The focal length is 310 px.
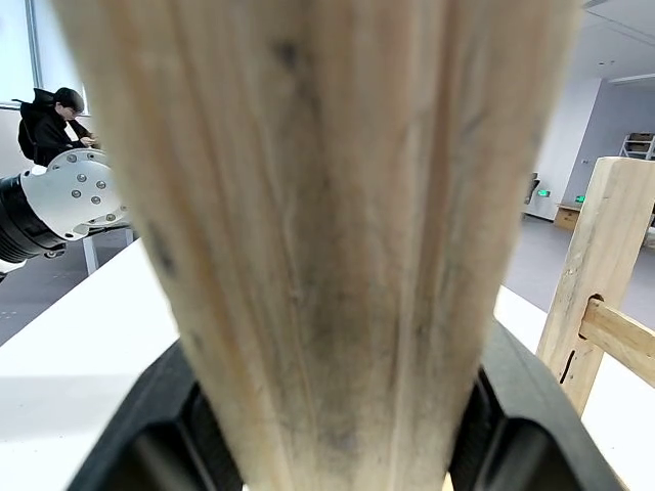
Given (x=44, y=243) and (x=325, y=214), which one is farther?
(x=44, y=243)

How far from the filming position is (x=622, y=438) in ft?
0.896

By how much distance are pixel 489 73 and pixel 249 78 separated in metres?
0.042

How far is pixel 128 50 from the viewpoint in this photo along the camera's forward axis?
0.049 metres

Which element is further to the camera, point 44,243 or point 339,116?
point 44,243

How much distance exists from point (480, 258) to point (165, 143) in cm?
5.3

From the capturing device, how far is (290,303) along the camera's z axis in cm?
5.2

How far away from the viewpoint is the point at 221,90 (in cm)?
4.8

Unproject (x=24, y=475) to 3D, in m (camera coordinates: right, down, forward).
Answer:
(-0.221, 0.150, 0.210)

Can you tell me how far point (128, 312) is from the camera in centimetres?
40.4

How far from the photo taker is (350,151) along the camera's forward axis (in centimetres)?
4.4

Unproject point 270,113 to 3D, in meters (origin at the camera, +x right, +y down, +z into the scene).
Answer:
(-0.009, -0.019, 0.041)

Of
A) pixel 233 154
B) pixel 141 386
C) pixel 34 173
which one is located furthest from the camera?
pixel 34 173

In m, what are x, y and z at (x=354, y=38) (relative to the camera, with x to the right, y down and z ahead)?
(0.002, -0.036, 0.050)

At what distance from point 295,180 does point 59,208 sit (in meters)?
0.279

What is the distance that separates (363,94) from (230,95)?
0.074 feet

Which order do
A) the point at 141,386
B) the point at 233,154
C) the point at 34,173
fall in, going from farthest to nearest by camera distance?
the point at 34,173, the point at 141,386, the point at 233,154

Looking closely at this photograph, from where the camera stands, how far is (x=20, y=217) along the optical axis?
239 millimetres

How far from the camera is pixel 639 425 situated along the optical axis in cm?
28.7

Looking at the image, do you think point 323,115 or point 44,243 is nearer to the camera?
point 323,115

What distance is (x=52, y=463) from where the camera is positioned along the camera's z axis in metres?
0.223
